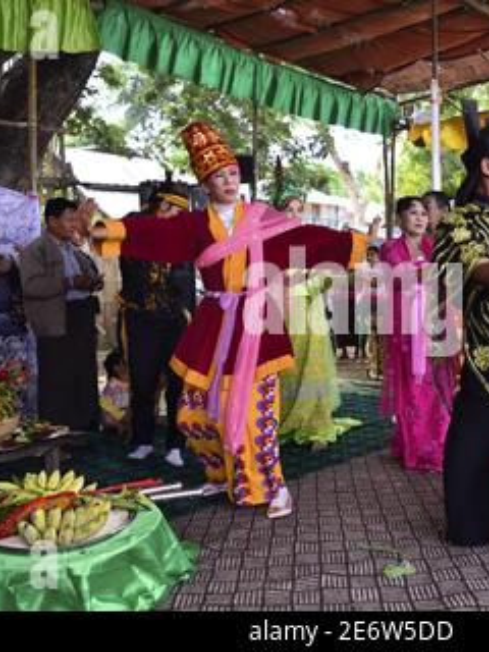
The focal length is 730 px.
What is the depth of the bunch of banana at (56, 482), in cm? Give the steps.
Edge pixels: (24, 486), (96, 482)
True size ≈ 27.5 cm
Size in pixels = √((96 − 24)² + (486 − 482)²) = 72 px
Distance = focal length × true size ÷ size in pixels = 730 × 27.5 ÷ 72 = 278.8 cm
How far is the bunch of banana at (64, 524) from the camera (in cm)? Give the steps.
Edge pixels: (17, 527), (109, 517)
True size ≈ 30.7 cm
Size in pixels = √((109 − 17)² + (527 − 517)²) = 93 px
Distance = focal length × true size ÷ size in pixels = 730 × 30.7 ÷ 93 = 241.0 cm
